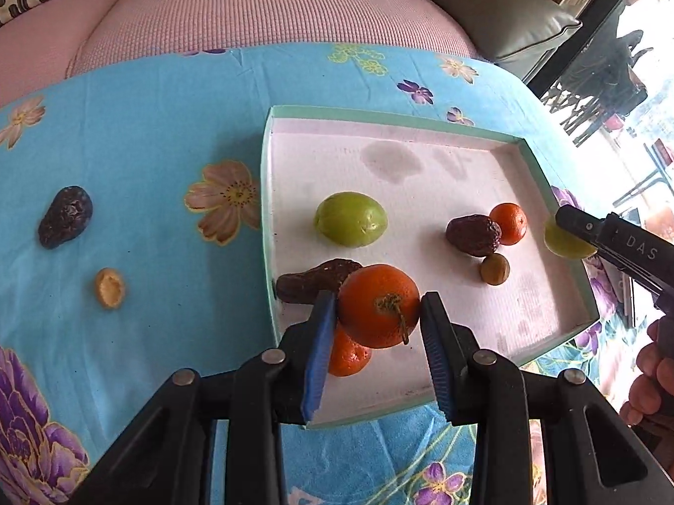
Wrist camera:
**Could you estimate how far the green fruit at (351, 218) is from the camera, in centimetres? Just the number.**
19.5

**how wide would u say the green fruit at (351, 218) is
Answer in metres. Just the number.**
0.049

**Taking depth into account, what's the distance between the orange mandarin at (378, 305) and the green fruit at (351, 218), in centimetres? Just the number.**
8.7

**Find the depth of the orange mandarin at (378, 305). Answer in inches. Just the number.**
4.6

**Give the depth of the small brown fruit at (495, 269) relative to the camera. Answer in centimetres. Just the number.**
23.5

